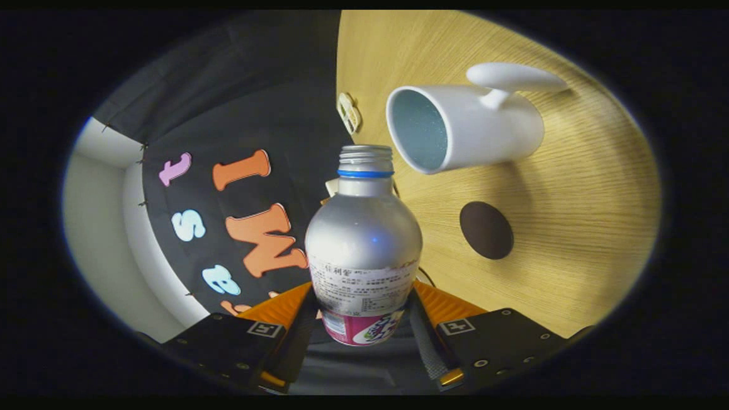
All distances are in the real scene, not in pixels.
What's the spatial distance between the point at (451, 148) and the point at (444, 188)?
21.8 cm

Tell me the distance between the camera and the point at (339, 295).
10.1 cm

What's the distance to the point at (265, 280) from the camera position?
87.3 cm

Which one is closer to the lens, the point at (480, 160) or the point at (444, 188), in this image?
the point at (480, 160)

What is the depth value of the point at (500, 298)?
24.4 cm

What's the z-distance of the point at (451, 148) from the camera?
11.6 cm

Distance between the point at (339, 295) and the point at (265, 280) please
97.7 cm

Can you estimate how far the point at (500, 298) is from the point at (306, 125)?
90.0 cm

